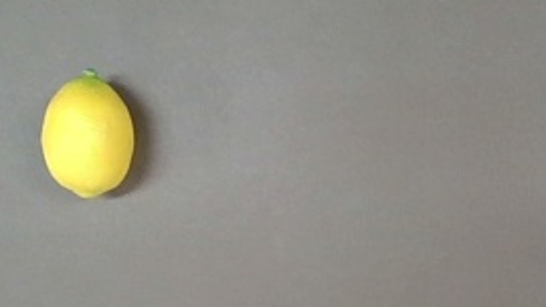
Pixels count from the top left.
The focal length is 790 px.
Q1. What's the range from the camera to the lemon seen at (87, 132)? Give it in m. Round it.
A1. 0.55 m.

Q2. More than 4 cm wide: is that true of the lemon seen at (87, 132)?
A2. Yes.

